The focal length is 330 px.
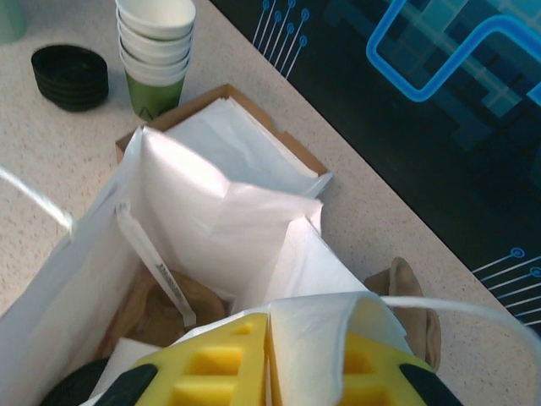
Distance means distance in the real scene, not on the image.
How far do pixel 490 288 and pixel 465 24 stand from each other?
41.3 centimetres

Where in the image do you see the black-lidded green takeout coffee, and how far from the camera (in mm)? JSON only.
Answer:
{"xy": [71, 387], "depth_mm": 247}

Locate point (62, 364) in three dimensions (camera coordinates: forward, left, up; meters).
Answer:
(0.221, 0.142, -0.106)

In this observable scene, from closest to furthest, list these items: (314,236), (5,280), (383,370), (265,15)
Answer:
1. (383,370)
2. (314,236)
3. (5,280)
4. (265,15)

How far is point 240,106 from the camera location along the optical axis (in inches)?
20.92

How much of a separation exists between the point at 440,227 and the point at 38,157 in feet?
2.04

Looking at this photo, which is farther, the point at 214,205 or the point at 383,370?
the point at 214,205

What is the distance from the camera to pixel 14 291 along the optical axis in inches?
13.54

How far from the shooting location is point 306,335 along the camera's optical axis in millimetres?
74

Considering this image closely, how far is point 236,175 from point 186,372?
0.41m

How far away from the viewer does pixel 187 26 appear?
37.2cm

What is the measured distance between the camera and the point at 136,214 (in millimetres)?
211

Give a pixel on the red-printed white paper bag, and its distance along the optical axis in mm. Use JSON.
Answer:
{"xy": [210, 221], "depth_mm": 217}

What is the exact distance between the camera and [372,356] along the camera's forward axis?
0.07 metres

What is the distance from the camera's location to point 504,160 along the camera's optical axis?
0.46 m

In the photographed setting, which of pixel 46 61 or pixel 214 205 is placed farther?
pixel 46 61

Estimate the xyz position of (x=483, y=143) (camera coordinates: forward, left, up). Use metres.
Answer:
(0.467, -0.301, 0.090)

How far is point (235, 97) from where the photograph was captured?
531 mm

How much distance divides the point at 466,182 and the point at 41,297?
54.7cm
